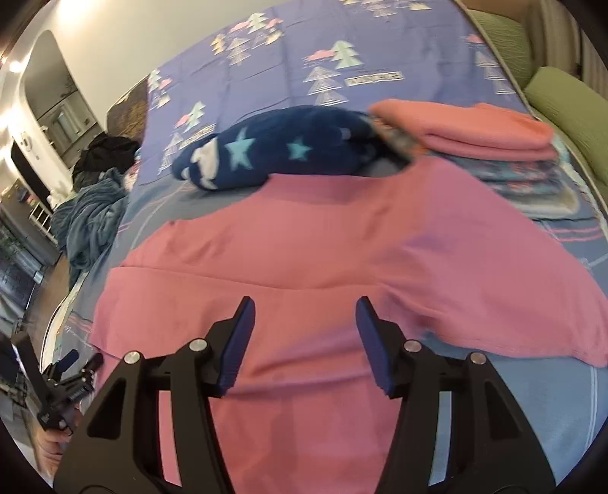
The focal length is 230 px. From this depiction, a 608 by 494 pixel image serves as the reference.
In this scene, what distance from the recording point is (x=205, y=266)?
9.61 inches

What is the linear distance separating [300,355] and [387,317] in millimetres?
68

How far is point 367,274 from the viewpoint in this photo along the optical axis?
169 millimetres

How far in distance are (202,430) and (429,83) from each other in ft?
2.545

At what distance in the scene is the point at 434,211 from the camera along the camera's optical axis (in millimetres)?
154

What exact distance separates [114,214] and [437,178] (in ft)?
3.057

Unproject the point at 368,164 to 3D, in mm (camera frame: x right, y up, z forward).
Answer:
(81, 99, 280)

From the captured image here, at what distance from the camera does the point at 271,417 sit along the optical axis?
0.131m

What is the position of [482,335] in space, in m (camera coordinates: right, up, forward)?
(0.118, -0.062, 0.112)

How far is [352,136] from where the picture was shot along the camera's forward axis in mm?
237

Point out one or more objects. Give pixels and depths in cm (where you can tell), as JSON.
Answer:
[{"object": "bed", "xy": [532, 418]}, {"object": "pink garment", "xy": [342, 243], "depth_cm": 20.6}]

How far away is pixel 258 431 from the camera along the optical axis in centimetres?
12.6

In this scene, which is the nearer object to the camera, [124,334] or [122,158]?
[124,334]

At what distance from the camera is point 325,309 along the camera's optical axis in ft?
0.564

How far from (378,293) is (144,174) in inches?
38.56

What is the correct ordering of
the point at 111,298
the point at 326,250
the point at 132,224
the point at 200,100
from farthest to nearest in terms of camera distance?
the point at 200,100
the point at 132,224
the point at 111,298
the point at 326,250

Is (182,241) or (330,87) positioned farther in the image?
(330,87)

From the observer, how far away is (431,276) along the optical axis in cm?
13.9
